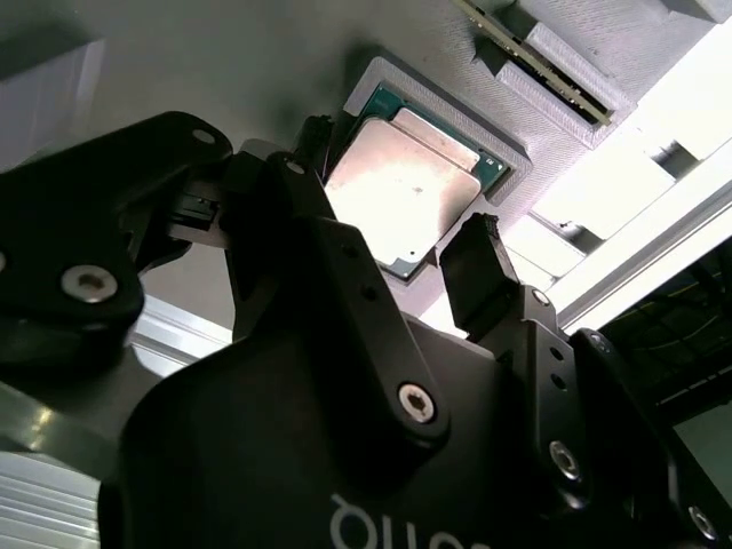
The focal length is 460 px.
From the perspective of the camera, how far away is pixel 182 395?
0.062 metres

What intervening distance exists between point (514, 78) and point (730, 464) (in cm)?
126.6

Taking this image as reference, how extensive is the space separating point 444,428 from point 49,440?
55 mm

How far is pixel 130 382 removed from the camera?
0.219 ft

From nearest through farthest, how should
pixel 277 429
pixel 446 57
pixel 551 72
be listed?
pixel 277 429 → pixel 551 72 → pixel 446 57

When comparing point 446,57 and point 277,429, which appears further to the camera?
point 446,57

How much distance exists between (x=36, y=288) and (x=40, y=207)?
18 mm

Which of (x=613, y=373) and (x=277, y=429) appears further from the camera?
(x=613, y=373)

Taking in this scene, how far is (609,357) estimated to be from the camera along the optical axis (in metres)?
0.114

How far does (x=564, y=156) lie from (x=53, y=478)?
14.78 inches

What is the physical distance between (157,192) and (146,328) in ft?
0.478

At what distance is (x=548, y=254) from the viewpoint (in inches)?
7.09

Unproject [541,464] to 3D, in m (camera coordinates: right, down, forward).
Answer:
(0.029, 0.031, 0.073)

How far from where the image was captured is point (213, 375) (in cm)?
6.6

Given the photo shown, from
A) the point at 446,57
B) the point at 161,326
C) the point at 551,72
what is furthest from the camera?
the point at 161,326

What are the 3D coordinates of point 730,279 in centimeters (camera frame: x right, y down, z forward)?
(75.0, 1.4, 91.5)

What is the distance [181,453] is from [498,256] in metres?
0.103

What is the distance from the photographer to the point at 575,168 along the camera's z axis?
156mm

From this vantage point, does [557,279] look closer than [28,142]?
No

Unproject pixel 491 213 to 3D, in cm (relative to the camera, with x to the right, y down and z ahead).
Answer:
(4.4, -2.1, 15.7)

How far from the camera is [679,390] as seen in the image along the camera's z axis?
1.409 meters

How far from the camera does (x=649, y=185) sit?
0.159m

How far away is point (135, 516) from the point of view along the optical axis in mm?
50
